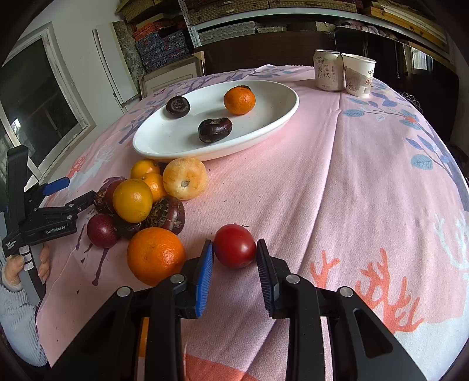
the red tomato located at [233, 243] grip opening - 2.6 centimeters
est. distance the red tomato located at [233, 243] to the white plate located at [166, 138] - 22.9 centimeters
